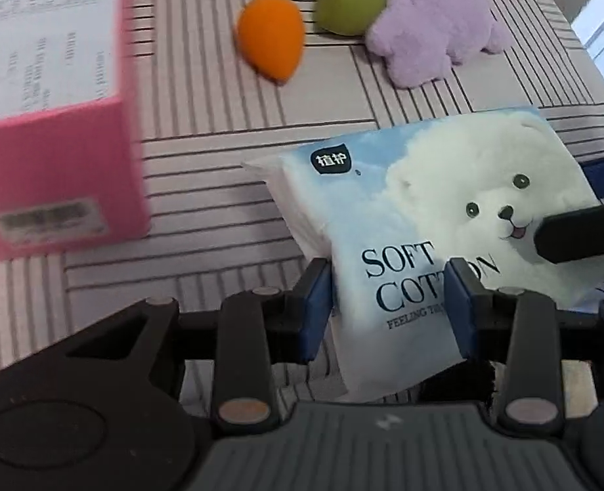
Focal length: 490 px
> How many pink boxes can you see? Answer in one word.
One
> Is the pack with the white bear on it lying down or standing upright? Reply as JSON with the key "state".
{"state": "lying down"}
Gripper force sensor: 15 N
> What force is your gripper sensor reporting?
The gripper force sensor reports 15 N.
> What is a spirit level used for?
A spirit level is used to check whether a surface is perfectly horizontal or vertical.
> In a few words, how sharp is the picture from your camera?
Slightly soft and blurry
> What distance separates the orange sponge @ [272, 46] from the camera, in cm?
Depth: 24.5 centimeters.
